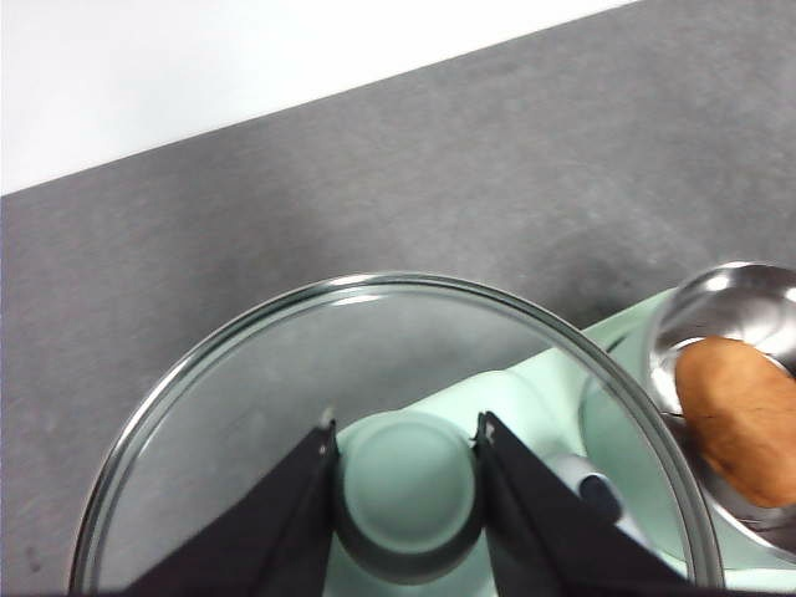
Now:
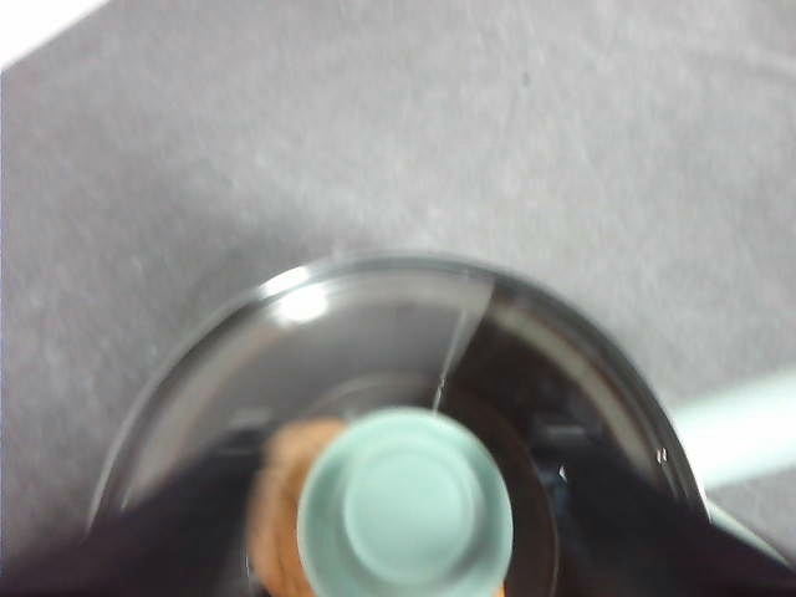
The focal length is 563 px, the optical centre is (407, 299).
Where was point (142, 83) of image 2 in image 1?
[538, 102]
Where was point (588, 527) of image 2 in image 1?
on the gripper
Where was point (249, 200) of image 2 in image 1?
[597, 204]
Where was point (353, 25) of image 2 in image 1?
[690, 110]
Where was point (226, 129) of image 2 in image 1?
[589, 152]
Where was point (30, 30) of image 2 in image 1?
[472, 39]
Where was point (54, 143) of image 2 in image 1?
[475, 122]
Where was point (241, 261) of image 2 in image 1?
[585, 242]
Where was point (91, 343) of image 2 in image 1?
[483, 258]
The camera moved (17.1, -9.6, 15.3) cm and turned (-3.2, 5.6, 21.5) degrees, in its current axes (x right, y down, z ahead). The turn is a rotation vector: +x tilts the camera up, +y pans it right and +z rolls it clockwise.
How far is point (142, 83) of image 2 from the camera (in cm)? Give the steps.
Same point in image 1: (538, 102)
Lens distortion: small
With the camera's turn undone = (538, 102) rotated by (3.2, -5.6, -21.5) degrees = (397, 44)
Parallax in x = 397 - 142 = 255 px
Pixels from centre = 397 - 407 = -10 px
Depth = (focal length * move right - pixels from centre * move ahead) / parallax = (563 * 17.1 - (-10) * 15.3) / 255 = (9627.3 - (-153)) / 255 = 9780.3 / 255 = 38.4 cm
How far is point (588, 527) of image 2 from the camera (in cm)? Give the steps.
Same point in image 1: it moves with the camera, so can't triangulate
Depth: about 9.2 cm
